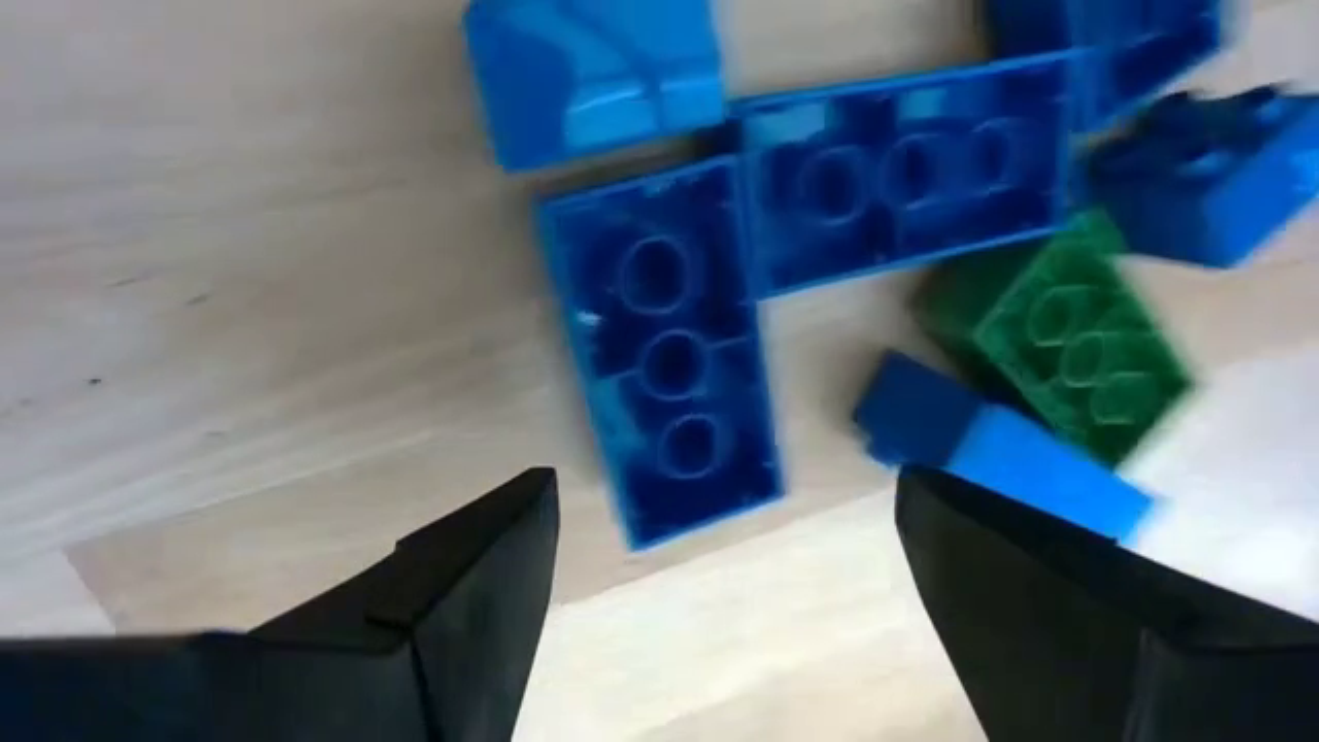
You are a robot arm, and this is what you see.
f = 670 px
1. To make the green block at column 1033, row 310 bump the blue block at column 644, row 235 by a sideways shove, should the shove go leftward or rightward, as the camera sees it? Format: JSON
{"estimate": "leftward"}
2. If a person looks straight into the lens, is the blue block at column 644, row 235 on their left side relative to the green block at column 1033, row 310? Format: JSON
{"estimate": "no"}
